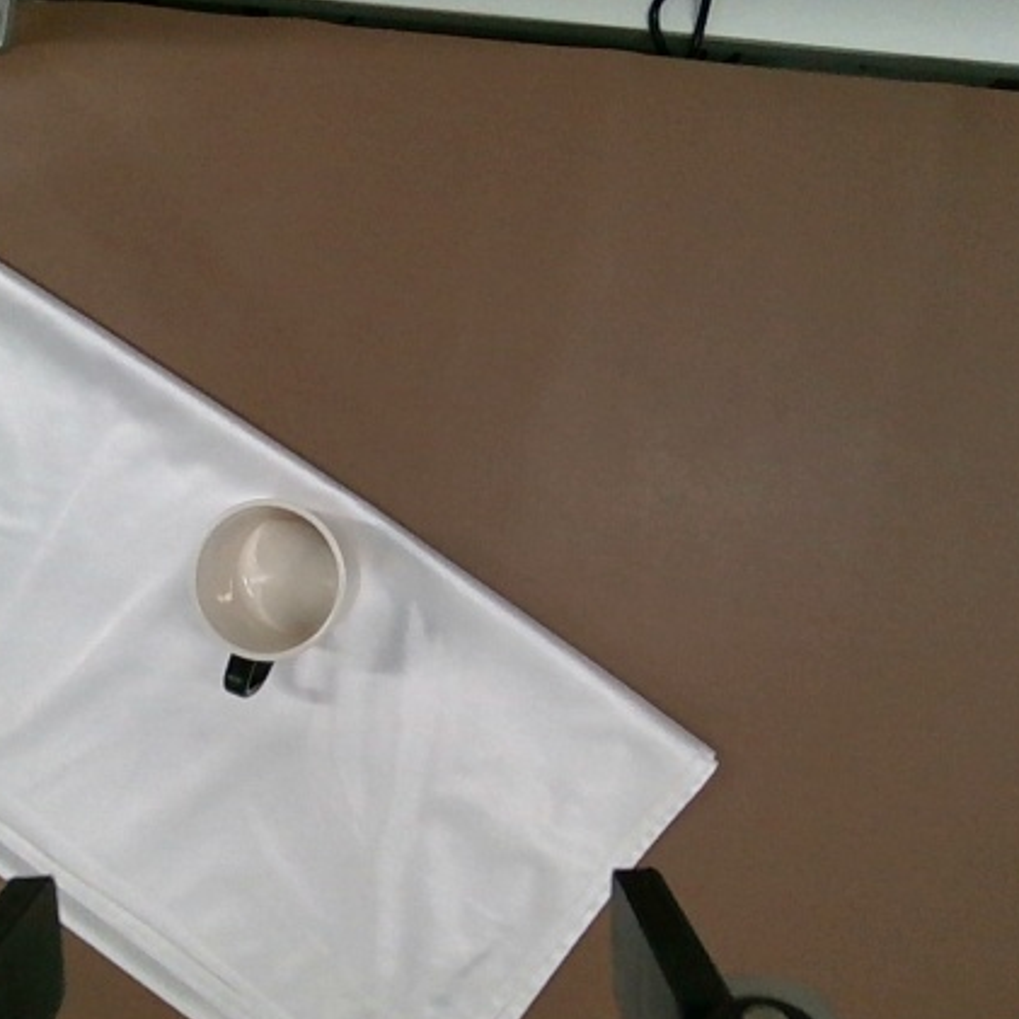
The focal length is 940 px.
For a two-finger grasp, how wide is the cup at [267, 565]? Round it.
10cm or so.
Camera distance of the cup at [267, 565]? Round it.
64cm, roughly.
